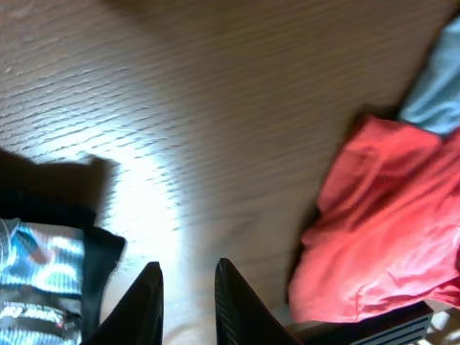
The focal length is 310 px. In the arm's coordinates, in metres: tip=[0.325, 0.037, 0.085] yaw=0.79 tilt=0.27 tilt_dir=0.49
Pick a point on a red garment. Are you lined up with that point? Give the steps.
Red garment: pixel (410, 183)
Where the gripper would land: (144, 151)
Gap right in the image: about 0.172 m
Gap up in the image: about -0.030 m
Image right, in the arm's axes = (cos(yaw), sin(yaw)) = (cos(0.79), sin(0.79)) = (0.704, 0.710)
Image up, in the arm's axes = (-sin(yaw), cos(yaw)) = (-0.710, 0.704)
Move = gap right * image right + gap up * image up = 0.172 * (0.704, 0.710) + (-0.030) * (-0.710, 0.704) = (0.142, 0.101) m
Target = tip + move = (0.325, 0.037) + (0.142, 0.101) = (0.467, 0.138) m
Length of the move = sqrt(0.142^2 + 0.101^2) = 0.174 m
Lined up (within 0.02 m)? 0.174 >= 0.02, so no
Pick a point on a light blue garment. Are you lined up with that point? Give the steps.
Light blue garment: pixel (454, 89)
Where the gripper would land: (144, 151)
Gap right in the image: about 0.188 m
Gap up in the image: about 0.029 m
Image right, in the arm's axes = (cos(yaw), sin(yaw)) = (cos(0.79), sin(0.79)) = (0.704, 0.710)
Image up, in the arm's axes = (-sin(yaw), cos(yaw)) = (-0.710, 0.704)
Move = gap right * image right + gap up * image up = 0.188 * (0.704, 0.710) + 0.029 * (-0.710, 0.704) = (0.112, 0.154) m
Target = tip + move = (0.325, 0.037) + (0.112, 0.154) = (0.437, 0.191) m
Length of the move = sqrt(0.112^2 + 0.154^2) = 0.190 m
Lined up (within 0.02 m)? 0.190 >= 0.02, so no
